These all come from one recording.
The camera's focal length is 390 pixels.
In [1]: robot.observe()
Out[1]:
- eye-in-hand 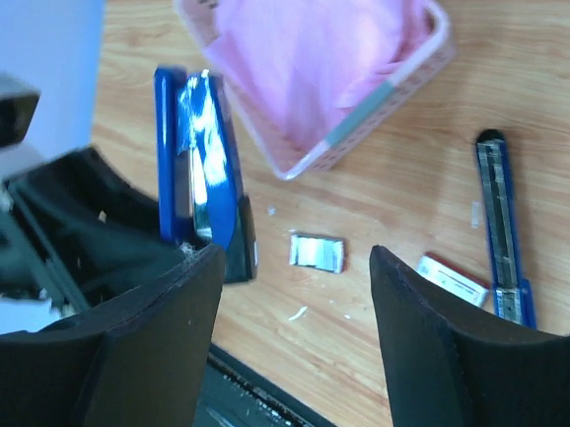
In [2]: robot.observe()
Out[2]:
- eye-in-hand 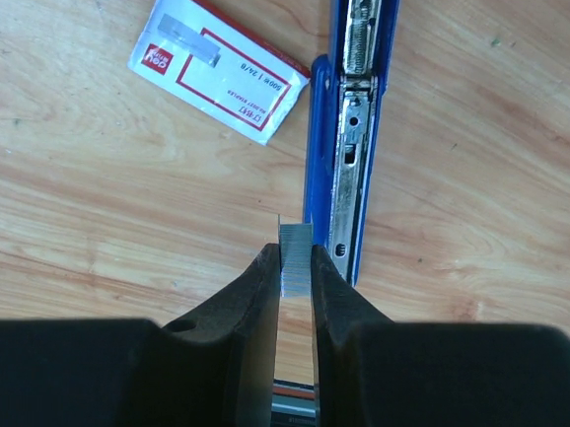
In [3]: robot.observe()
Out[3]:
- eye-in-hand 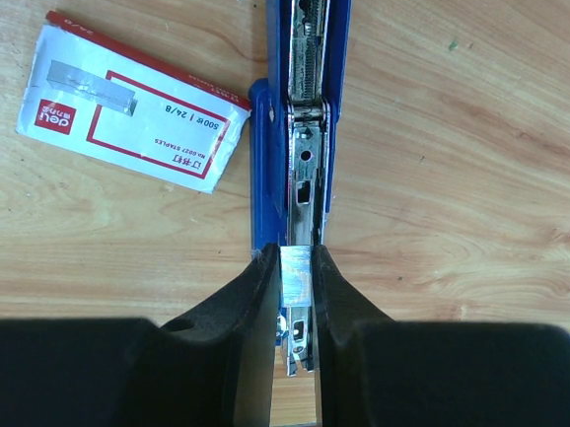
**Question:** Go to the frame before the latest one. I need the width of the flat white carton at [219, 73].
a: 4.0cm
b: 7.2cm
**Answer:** a: 4.0cm

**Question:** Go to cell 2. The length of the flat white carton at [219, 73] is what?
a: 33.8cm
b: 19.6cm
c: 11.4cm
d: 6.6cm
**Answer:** d: 6.6cm

